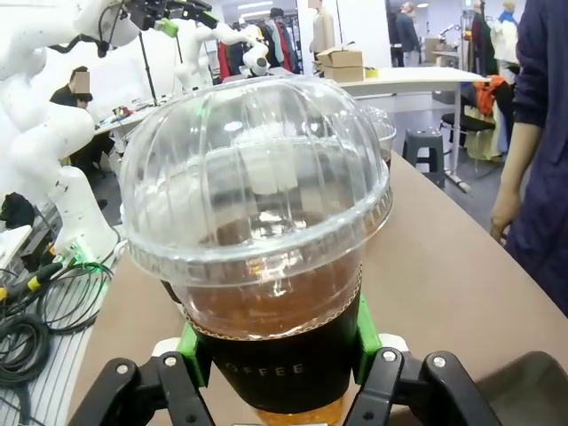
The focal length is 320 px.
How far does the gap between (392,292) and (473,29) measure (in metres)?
4.437

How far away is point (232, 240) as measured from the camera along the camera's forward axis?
0.264 ft

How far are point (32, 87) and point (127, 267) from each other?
2.122 feet

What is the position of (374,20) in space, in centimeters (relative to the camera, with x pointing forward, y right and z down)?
(474.1, 158.0, -352.2)

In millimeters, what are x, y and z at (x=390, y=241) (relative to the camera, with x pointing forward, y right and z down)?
(449, 152, 29)

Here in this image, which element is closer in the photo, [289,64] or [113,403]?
[113,403]

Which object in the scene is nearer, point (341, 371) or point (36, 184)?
point (341, 371)

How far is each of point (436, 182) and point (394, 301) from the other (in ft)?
7.295

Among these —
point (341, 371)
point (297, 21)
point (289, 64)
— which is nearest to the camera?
point (341, 371)

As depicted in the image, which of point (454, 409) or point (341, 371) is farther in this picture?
point (341, 371)

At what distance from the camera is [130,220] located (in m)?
0.088

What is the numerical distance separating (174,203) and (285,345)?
54 mm

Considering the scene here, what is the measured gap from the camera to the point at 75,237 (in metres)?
0.710

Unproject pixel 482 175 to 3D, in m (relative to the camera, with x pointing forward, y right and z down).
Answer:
(2.384, 1.690, -0.396)

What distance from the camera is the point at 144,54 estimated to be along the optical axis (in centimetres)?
218.0

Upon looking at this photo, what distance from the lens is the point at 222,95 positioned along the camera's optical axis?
0.088m

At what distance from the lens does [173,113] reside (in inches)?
3.49

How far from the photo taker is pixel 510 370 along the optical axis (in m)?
0.219

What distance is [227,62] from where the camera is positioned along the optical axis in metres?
3.801

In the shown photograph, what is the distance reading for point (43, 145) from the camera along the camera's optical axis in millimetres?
584

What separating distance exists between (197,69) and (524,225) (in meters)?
2.454

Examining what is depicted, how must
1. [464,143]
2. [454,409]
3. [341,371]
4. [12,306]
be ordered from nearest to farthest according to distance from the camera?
[454,409] → [341,371] → [12,306] → [464,143]

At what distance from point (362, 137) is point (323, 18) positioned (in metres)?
4.873
